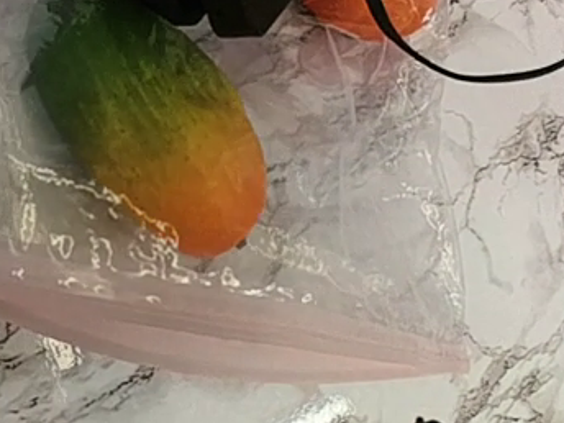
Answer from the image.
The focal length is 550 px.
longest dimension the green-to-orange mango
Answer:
0.098 m
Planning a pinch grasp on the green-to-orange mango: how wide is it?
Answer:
0.059 m
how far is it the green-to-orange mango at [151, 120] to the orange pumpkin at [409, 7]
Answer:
0.150 m
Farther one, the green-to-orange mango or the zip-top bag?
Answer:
the zip-top bag
